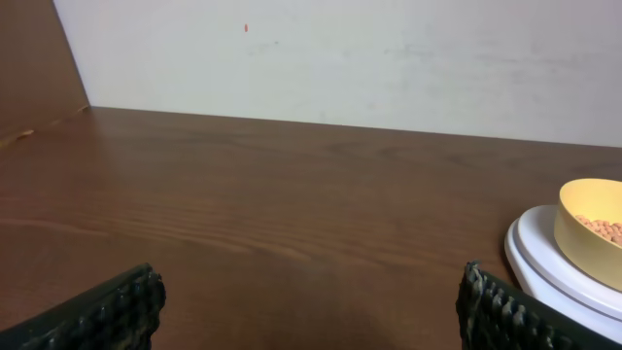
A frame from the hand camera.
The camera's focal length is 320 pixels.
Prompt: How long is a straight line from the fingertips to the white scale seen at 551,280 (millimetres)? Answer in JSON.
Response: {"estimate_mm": 279}

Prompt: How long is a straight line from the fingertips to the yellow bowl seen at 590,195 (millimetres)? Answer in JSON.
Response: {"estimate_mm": 357}

